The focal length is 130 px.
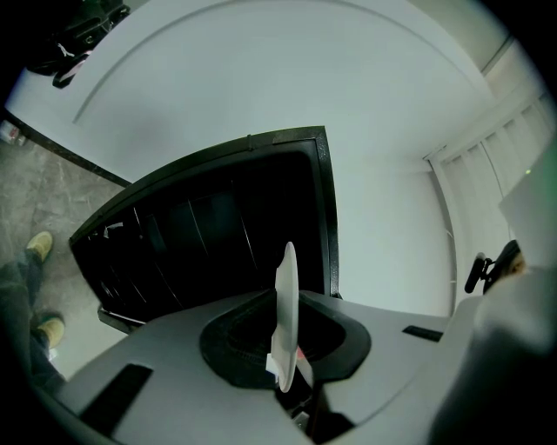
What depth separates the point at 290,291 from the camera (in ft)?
0.304

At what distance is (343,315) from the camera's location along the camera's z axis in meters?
0.057

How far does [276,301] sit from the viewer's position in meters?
0.100

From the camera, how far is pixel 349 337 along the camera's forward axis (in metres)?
0.040

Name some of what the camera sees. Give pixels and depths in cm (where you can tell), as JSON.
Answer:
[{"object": "dark fridge", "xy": [209, 234]}, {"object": "plate", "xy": [286, 314], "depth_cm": 8.7}]

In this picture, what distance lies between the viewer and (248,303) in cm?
7.4

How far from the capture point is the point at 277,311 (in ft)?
0.320
